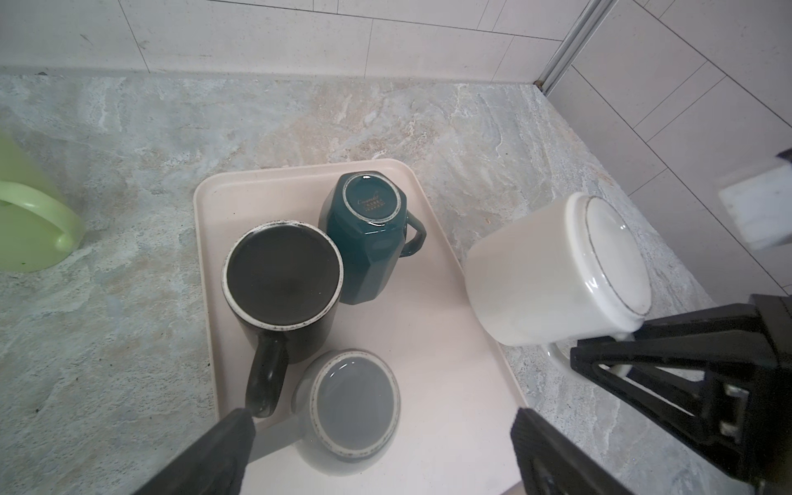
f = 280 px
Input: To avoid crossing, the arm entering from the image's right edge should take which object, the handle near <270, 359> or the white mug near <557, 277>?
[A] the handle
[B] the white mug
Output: B
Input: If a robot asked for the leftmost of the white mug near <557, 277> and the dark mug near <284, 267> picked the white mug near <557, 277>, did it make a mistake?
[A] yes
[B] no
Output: A
